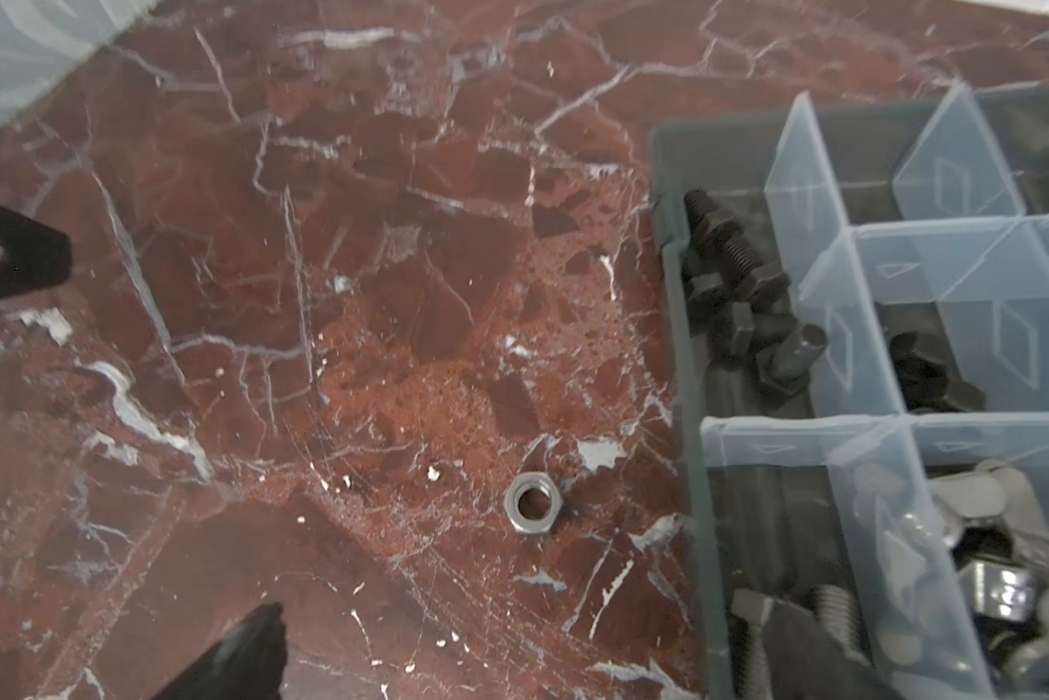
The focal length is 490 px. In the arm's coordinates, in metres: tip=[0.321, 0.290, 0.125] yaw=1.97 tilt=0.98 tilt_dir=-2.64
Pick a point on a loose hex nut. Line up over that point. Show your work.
Loose hex nut: pixel (531, 504)
Going straight down, the gripper lands at: (556, 632)
Offset right in the image ≈ -0.009 m
Offset up in the image ≈ 0.047 m
Image right, in the arm's axes = (cos(yaw), sin(yaw)) = (cos(1.97), sin(1.97)) = (-0.389, 0.921)
Image up, in the arm's axes = (-sin(yaw), cos(yaw)) = (-0.921, -0.389)
Move = offset right × image right + offset up × image up = -0.009 × (-0.389, 0.921) + 0.047 × (-0.921, -0.389) = (-0.040, -0.027) m
Target = tip + move = (0.321, 0.290) + (-0.040, -0.027) = (0.281, 0.263) m
Distance to move = √((-0.040)² + (-0.027)²) = 0.048 m
Lined up before the move (within 0.02 m)? 0.048 ≥ 0.02, so no
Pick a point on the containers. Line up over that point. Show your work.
Containers: pixel (684, 363)
Going straight down, the gripper lands at: (556, 632)
Offset right in the image ≈ 0.056 m
Offset up in the image ≈ 0.084 m
Image right, in the arm's axes = (cos(yaw), sin(yaw)) = (cos(1.97), sin(1.97)) = (-0.389, 0.921)
Image up, in the arm's axes = (-sin(yaw), cos(yaw)) = (-0.921, -0.389)
Move = offset right × image right + offset up × image up = 0.056 × (-0.389, 0.921) + 0.084 × (-0.921, -0.389) = (-0.099, 0.019) m
Target = tip + move = (0.321, 0.290) + (-0.099, 0.019) = (0.222, 0.309) m
Distance to move = √((-0.099)² + 0.019²) = 0.101 m
Lined up before the move (within 0.02 m)? 0.101 ≥ 0.02, so no
